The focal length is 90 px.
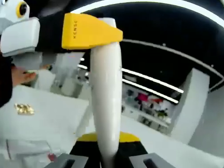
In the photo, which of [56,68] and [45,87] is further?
[56,68]

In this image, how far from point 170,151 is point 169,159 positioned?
0.383 ft

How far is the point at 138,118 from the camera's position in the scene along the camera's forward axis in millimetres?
2333

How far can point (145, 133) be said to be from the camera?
542 mm

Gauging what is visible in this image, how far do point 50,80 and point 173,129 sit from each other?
11.051ft

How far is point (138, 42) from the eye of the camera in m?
2.560

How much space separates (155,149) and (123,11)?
8.824 feet

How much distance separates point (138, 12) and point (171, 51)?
140.1cm

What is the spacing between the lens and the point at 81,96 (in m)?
2.826

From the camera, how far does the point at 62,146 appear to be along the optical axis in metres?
0.162

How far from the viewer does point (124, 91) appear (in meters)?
5.055

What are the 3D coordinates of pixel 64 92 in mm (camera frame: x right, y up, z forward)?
(-1843, -322, 3321)

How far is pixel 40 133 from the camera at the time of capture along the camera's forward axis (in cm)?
15.4

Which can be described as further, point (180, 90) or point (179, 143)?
point (180, 90)

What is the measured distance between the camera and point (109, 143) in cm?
6.2

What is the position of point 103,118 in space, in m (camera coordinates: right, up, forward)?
(-0.006, -0.024, 0.063)

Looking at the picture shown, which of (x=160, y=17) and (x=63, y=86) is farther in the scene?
(x=63, y=86)
